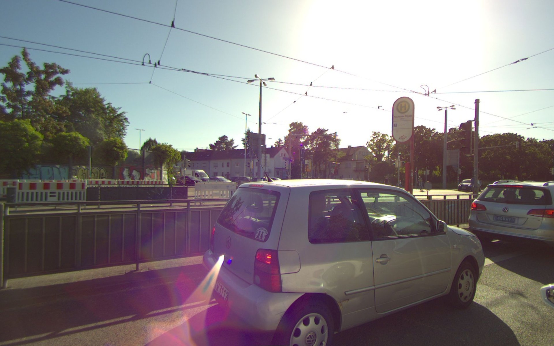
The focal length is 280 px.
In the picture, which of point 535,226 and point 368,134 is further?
point 368,134

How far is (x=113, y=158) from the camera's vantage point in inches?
869

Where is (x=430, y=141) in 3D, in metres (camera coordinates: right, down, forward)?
(32.53, -7.04, 61.04)

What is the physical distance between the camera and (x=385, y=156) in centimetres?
7010

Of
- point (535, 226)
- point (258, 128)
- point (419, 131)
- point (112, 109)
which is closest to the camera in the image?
point (535, 226)

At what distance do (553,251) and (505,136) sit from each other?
79.6 metres

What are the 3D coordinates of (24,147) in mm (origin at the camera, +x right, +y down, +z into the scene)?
(-15963, -1683, 17773)

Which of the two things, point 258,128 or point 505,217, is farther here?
point 258,128

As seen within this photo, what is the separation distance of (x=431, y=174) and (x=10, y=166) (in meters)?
82.1

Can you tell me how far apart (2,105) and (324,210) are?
27.7 metres

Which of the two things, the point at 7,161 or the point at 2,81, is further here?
the point at 2,81

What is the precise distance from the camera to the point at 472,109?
949 centimetres

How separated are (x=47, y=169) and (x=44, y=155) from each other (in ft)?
3.02

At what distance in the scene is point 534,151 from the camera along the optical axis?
76.3m

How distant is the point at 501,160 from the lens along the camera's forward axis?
67.7 meters

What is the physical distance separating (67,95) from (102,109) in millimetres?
5783

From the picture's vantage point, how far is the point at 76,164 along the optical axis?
2015 cm

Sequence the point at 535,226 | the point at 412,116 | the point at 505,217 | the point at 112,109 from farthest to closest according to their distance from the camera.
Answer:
1. the point at 112,109
2. the point at 412,116
3. the point at 505,217
4. the point at 535,226

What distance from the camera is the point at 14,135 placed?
57.0 ft

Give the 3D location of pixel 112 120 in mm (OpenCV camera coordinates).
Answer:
(-25731, -8024, 43865)

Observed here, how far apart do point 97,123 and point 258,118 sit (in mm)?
25782

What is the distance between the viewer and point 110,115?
4579 cm

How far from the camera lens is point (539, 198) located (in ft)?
18.5
